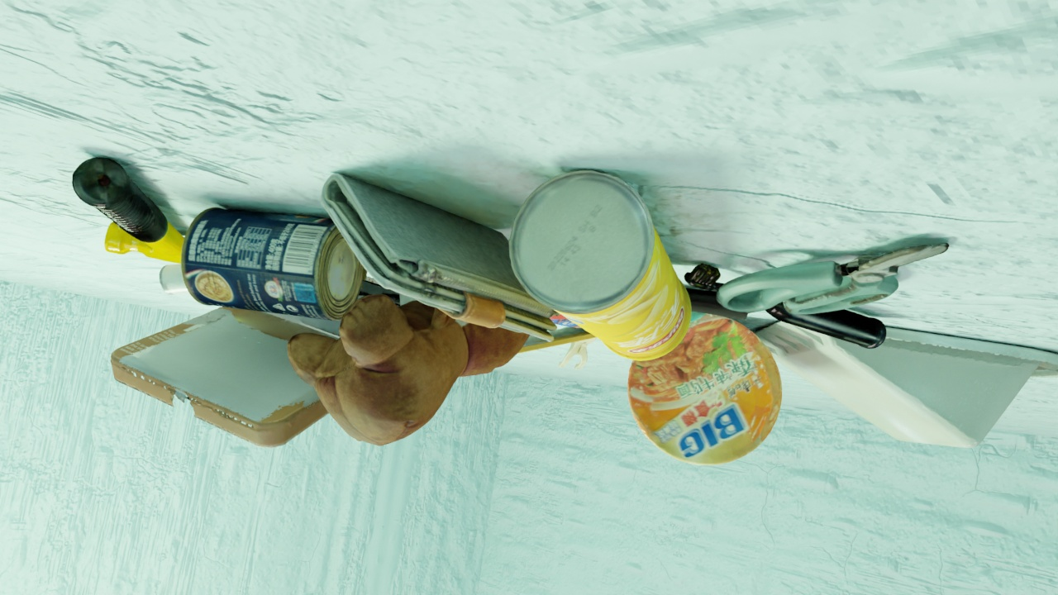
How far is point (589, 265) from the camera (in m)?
0.413
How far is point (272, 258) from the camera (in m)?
0.527
